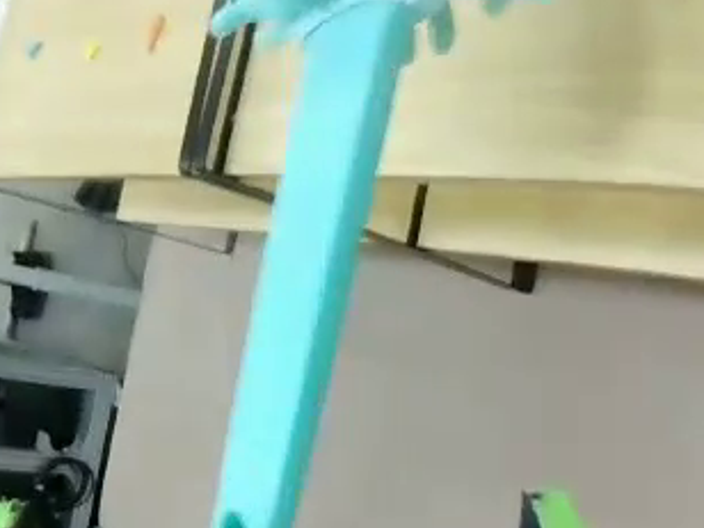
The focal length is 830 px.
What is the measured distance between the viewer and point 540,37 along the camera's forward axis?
0.341 metres

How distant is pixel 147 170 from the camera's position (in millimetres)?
521

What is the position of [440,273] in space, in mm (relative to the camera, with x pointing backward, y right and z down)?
(-774, 83, 8)

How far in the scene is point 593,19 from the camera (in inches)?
12.79

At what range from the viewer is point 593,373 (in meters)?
0.648

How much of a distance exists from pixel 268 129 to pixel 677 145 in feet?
0.756

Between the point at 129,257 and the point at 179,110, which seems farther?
the point at 129,257

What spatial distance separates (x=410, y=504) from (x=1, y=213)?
315.0 cm

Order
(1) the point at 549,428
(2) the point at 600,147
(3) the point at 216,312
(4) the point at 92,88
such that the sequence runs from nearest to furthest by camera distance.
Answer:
1. (2) the point at 600,147
2. (4) the point at 92,88
3. (1) the point at 549,428
4. (3) the point at 216,312

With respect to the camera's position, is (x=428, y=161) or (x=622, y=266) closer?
(x=428, y=161)

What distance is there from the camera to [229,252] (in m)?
0.984

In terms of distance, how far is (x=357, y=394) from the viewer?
80.6 cm

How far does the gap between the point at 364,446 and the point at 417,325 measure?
12.8 cm

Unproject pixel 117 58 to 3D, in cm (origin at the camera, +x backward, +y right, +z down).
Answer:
(-58.2, -17.1, -15.5)

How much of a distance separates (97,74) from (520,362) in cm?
42.0

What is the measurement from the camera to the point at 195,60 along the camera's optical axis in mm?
508

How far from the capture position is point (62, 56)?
65.2cm

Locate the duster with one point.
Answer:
(318, 206)
